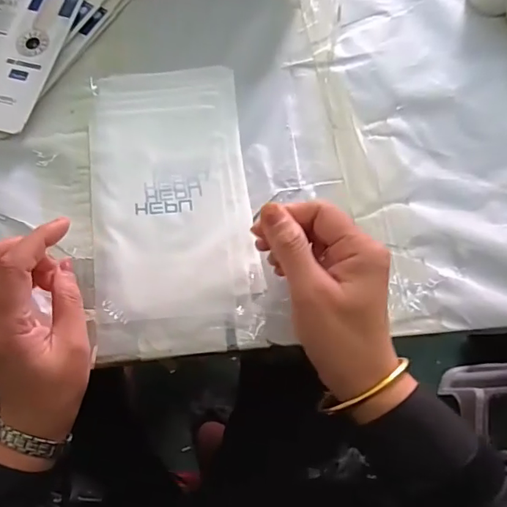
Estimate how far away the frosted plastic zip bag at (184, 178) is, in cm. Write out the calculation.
Edge pixels: (166, 72), (180, 317)
True size ≈ 20.7 cm
Size in the image = √((180 - 166)² + (317 - 72)²) = 245 px
Focal length ≈ 490 px
Distance = focal length × true size / size in the image = 490 × 20.7 / 245 = 41.4 cm
